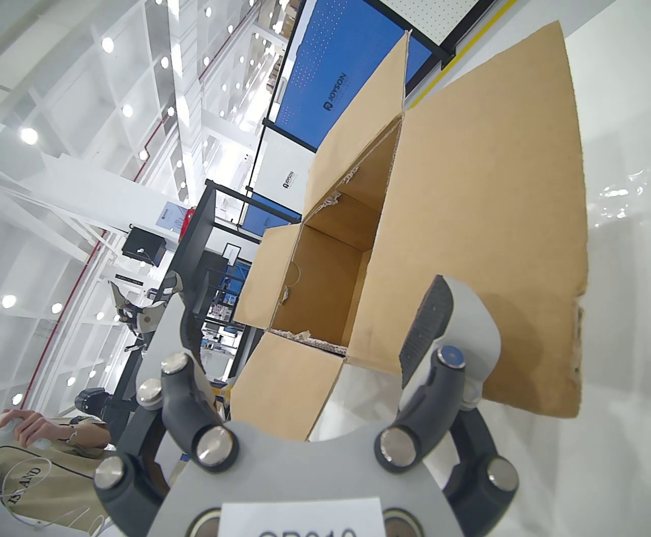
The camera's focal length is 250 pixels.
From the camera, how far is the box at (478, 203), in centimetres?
13.5 cm

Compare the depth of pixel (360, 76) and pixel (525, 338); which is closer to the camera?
pixel (525, 338)

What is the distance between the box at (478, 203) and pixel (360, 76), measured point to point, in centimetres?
266.2 cm

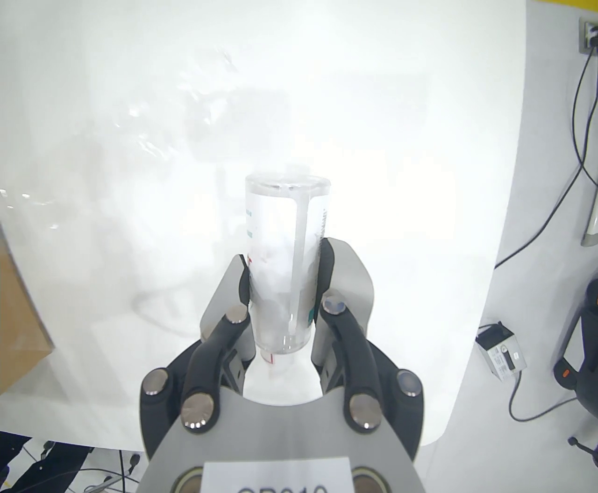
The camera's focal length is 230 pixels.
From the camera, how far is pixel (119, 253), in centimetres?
17.9 cm

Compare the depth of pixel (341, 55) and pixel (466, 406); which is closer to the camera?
pixel (341, 55)

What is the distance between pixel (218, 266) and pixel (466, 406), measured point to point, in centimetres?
154.0 cm

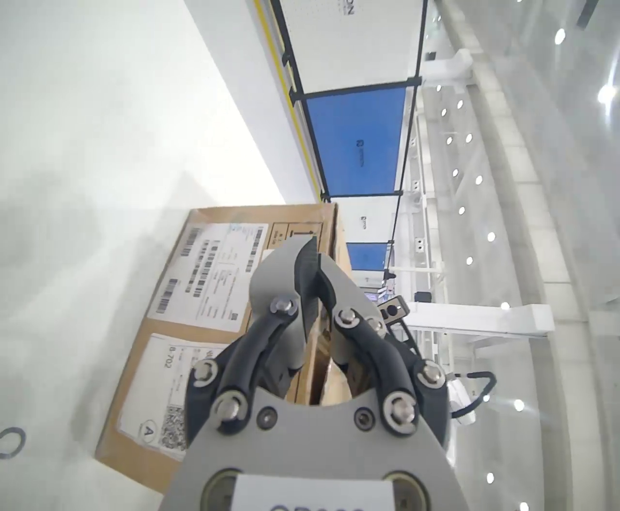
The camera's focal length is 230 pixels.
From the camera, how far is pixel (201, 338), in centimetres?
18.7 cm

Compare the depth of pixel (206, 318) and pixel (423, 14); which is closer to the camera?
pixel (206, 318)

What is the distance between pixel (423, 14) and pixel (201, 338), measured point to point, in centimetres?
233.3 cm

